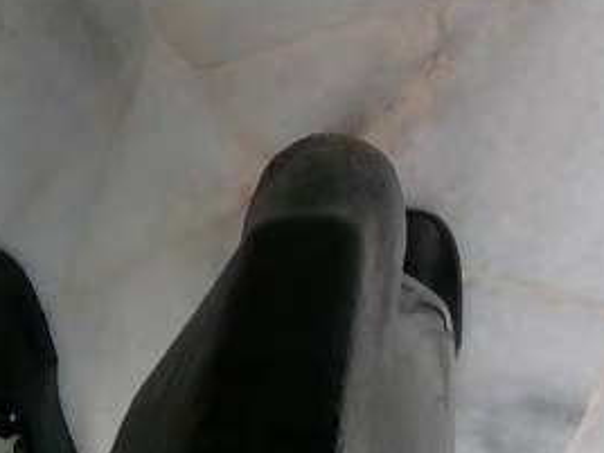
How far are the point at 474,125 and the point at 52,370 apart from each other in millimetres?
342

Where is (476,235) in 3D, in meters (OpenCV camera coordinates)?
(0.125, 0.007, 0.640)

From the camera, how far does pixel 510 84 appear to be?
627 mm

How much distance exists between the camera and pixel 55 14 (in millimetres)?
674

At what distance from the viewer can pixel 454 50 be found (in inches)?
24.86

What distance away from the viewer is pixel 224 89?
0.66 metres

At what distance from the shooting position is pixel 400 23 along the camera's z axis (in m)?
0.64

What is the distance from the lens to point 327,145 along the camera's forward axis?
0.10 m

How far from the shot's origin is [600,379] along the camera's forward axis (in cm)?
63.6

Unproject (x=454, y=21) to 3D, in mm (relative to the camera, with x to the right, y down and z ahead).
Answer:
(108, -145, 630)

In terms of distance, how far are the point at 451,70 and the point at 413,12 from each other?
0.164 ft

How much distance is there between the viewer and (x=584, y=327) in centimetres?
63.4

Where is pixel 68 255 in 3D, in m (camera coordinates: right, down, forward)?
(-0.162, 0.019, 0.687)

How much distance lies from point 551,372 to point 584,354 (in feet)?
0.09

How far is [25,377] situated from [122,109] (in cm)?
19.2

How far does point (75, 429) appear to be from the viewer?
70.2cm

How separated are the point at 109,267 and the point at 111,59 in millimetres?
148
